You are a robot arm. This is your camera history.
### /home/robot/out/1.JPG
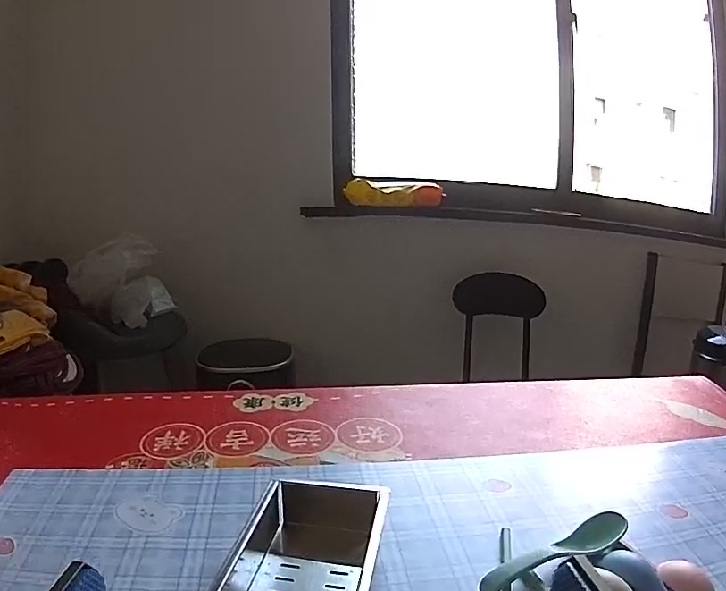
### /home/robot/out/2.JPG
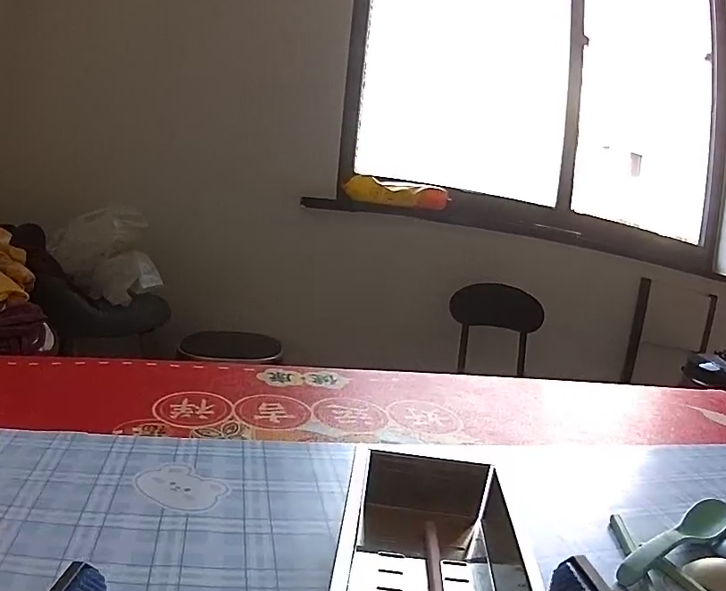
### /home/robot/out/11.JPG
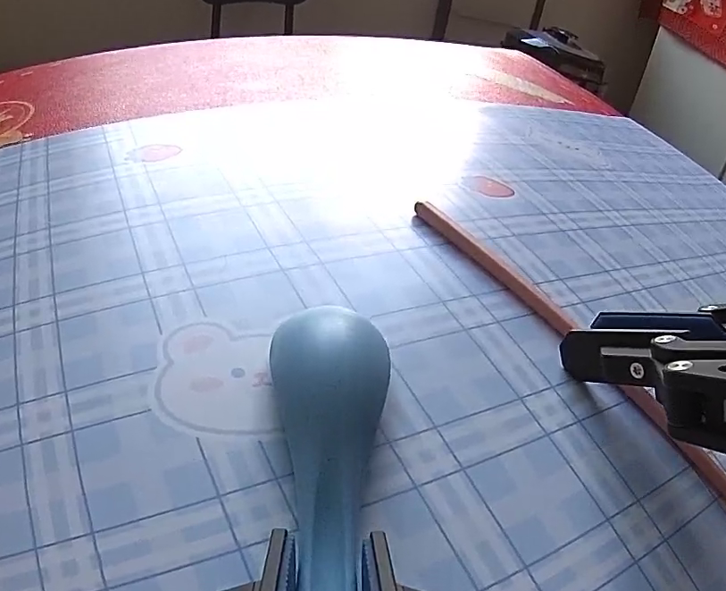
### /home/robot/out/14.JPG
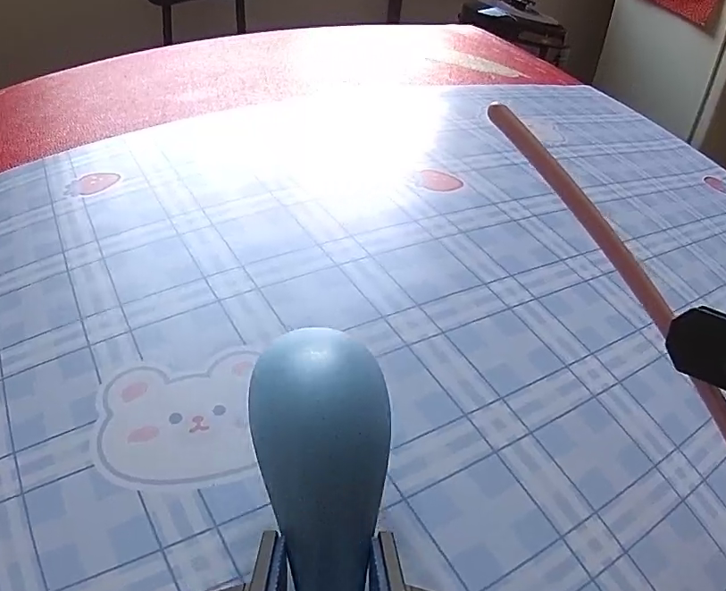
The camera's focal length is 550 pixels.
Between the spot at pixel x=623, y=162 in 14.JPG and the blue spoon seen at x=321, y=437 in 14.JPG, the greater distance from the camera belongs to the spot at pixel x=623, y=162 in 14.JPG.
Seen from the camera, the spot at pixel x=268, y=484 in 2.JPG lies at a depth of 35.4 cm.
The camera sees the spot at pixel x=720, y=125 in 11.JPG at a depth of 136.6 cm.
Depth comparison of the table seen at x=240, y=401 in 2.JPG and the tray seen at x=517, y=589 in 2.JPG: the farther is the table.
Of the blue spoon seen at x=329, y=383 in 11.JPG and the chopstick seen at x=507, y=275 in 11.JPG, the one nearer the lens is the blue spoon.
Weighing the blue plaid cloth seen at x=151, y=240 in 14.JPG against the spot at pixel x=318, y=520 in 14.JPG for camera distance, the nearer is the spot at pixel x=318, y=520 in 14.JPG.
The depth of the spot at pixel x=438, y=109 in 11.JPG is 39.1 cm.
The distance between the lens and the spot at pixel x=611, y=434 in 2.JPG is 52.7 cm.
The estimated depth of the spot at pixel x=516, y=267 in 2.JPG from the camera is 144.8 cm.
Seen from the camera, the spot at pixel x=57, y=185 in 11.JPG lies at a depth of 24.2 cm.
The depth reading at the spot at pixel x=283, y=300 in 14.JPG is 20.4 cm.
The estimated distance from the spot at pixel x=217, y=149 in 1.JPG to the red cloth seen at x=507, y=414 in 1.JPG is 100.1 cm.
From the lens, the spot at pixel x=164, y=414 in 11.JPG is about 14.8 cm away.
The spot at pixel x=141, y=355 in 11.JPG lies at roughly 16.4 cm from the camera.
